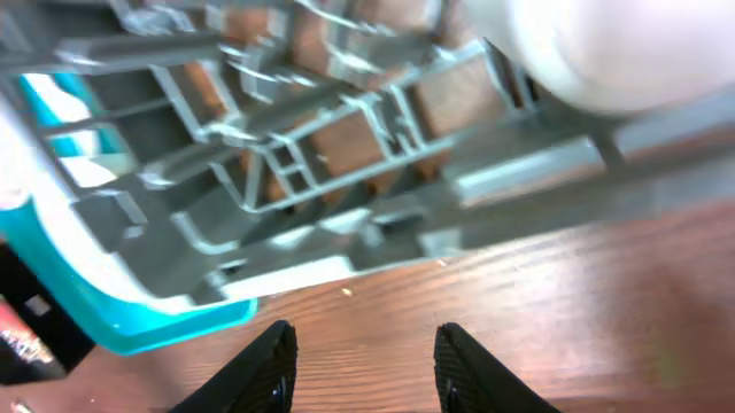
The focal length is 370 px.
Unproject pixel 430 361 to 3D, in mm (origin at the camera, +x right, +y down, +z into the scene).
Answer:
(48, 115, 272)

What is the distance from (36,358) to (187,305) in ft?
1.829

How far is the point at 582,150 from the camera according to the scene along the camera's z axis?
11.3cm

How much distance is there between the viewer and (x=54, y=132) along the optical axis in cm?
17.1

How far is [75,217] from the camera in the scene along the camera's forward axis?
0.173m

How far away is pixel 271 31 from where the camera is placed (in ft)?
0.655

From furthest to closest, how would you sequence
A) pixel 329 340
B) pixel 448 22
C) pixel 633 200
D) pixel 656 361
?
pixel 329 340 > pixel 656 361 > pixel 448 22 > pixel 633 200

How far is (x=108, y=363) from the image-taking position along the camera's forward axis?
0.478m

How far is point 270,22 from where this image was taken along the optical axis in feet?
0.647

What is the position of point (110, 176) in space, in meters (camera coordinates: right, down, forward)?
(-0.159, -0.018, 0.232)

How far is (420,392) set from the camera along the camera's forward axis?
0.290 metres

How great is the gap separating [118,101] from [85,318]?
0.353 m

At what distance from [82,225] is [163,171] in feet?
0.147

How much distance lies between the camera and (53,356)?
0.447 m

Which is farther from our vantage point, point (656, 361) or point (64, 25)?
point (656, 361)

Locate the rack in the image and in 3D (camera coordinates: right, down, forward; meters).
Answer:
(345, 138), at (-0.011, -0.039, 0.216)

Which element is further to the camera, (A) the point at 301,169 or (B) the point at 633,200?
(A) the point at 301,169

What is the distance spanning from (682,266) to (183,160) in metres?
0.252
